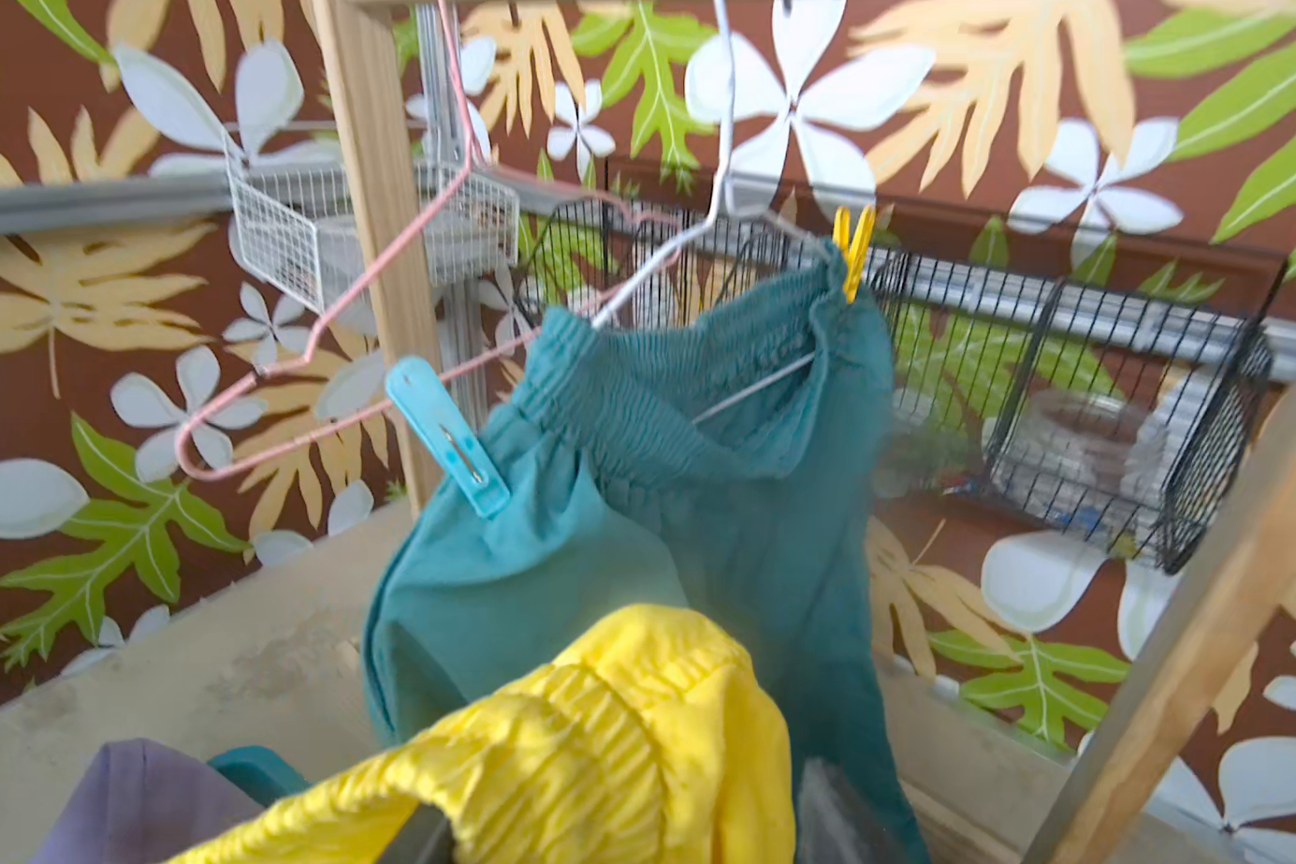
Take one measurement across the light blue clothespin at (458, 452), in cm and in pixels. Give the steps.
Real size ≈ 5.4 cm
Edge pixels: (396, 363), (498, 509)
Apparent size = √((498 − 396)² + (509 − 363)²) = 178 px
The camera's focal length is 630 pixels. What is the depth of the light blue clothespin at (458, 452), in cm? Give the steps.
Depth = focal length × real size ÷ apparent size = 630 × 5.4 ÷ 178 = 19.1 cm
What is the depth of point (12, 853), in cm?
48.7
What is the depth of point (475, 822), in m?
0.079
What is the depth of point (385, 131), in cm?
44.9
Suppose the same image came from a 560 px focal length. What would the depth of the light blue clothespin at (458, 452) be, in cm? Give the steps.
Depth = focal length × real size ÷ apparent size = 560 × 5.4 ÷ 178 = 17.0 cm
